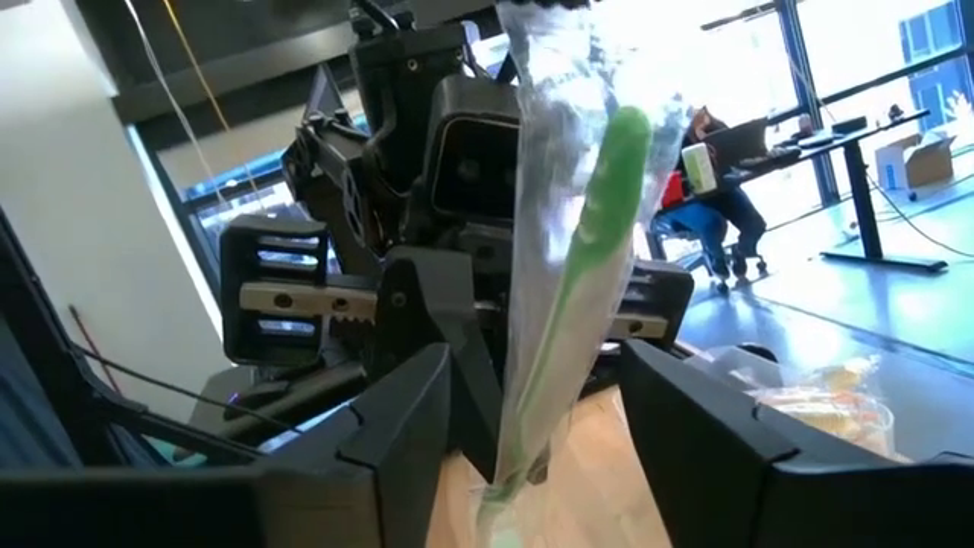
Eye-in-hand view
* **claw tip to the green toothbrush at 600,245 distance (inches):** 1.5
